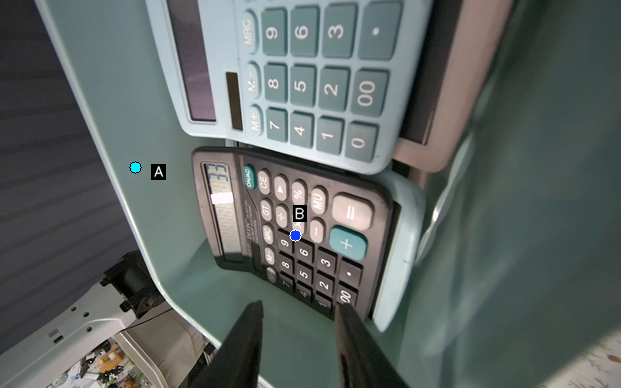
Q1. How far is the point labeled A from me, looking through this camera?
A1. About 6.0 in from the camera.

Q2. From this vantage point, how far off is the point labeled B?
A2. The camera is 6.3 in from the point labeled B.

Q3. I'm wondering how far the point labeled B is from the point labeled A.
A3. I'd say 4.7 in.

